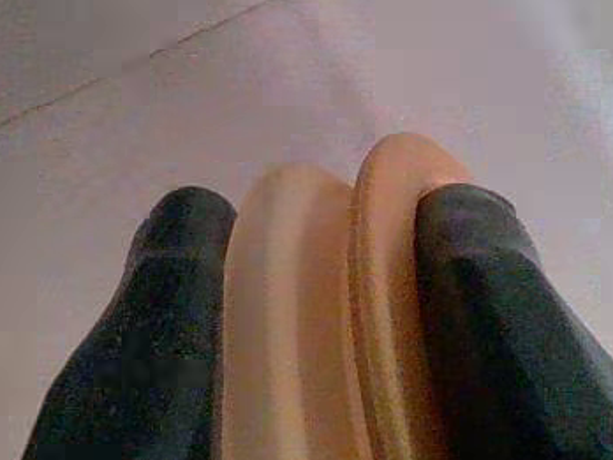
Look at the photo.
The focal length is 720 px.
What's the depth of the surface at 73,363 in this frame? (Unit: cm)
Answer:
6.8 cm.
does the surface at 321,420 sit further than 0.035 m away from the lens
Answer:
Yes.
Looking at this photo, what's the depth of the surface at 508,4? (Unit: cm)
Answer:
43.9 cm.
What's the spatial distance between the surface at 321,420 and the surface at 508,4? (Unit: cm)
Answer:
42.1 cm.
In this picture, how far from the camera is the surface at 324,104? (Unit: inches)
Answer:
30.0 in.
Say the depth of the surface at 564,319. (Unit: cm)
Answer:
6.8 cm.
